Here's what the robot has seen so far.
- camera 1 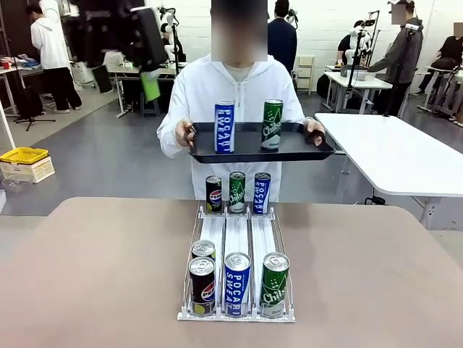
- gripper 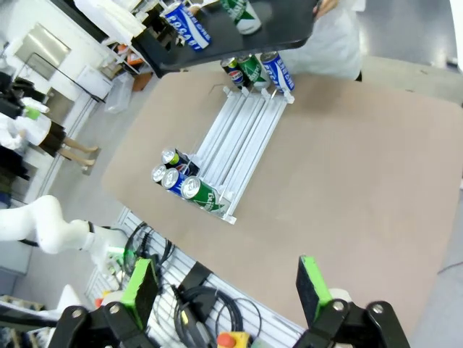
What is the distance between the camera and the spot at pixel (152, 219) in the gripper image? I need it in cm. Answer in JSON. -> {"estimate_cm": 79}
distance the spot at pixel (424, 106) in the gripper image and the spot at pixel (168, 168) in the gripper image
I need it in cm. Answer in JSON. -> {"estimate_cm": 66}
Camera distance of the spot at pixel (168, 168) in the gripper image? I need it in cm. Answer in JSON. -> {"estimate_cm": 68}
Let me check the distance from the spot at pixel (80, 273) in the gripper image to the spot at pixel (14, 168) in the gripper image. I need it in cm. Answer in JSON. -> {"estimate_cm": 234}
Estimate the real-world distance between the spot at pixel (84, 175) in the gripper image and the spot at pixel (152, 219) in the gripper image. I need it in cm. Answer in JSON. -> {"estimate_cm": 301}
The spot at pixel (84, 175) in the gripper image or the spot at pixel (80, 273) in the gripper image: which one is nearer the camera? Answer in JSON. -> {"estimate": "spot at pixel (80, 273) in the gripper image"}
